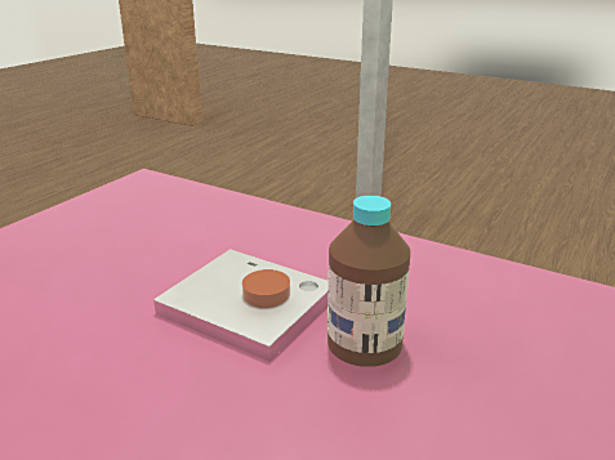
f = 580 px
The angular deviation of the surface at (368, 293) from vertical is 0 deg.
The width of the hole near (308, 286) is 2.0 cm.
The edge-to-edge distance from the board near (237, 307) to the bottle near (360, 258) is 2.4 cm.
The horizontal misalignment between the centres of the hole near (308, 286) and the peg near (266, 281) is 4.3 cm.
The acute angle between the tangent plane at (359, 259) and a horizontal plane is 52 deg.
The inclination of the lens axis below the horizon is 27 deg.
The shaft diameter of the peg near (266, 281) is 4.7 cm.
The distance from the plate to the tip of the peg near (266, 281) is 1.4 cm.
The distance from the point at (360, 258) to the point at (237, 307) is 14.9 cm.
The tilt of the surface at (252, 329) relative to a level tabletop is 0 deg.
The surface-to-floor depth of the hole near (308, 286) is 0.5 cm.
